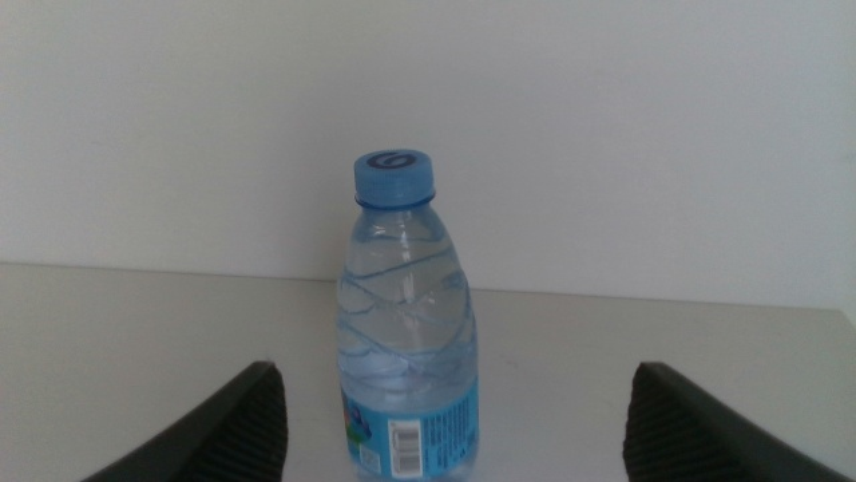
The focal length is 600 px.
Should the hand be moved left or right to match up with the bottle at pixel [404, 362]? Left.
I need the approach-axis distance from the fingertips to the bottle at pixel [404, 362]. About 117 millimeters.
